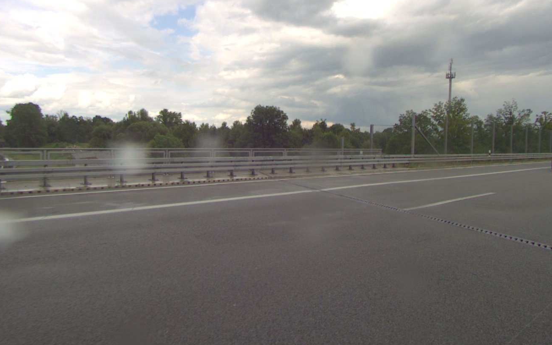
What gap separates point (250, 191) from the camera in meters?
12.7

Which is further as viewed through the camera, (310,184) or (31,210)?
(310,184)

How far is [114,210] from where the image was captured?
8.52 meters

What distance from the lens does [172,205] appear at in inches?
377

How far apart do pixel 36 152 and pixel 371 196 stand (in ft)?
35.8

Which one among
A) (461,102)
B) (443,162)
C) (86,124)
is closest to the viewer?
(86,124)

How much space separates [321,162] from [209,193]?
11.5 meters

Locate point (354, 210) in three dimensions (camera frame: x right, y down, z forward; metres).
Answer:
(1.72, 0.80, 9.67)

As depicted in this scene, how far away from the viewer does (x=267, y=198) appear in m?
11.1

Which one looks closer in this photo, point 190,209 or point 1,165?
point 190,209

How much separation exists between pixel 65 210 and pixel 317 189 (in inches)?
315

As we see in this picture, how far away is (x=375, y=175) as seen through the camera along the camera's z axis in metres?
20.9

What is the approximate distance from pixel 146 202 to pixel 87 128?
3151mm

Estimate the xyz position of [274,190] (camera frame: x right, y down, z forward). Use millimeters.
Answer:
(-63, 531, 13498)

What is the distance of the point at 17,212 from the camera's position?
8.18 meters

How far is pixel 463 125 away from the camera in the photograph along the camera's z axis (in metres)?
77.1

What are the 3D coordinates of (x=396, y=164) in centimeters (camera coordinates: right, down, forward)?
(799, -55, 2920)

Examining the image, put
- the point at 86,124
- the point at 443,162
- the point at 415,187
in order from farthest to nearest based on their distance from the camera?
the point at 443,162
the point at 415,187
the point at 86,124

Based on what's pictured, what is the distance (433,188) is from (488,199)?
2.54 metres

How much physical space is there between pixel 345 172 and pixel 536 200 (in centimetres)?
1153

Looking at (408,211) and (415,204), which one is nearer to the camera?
(408,211)

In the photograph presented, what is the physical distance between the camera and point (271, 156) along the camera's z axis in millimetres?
20320

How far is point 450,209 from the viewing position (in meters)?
10.2
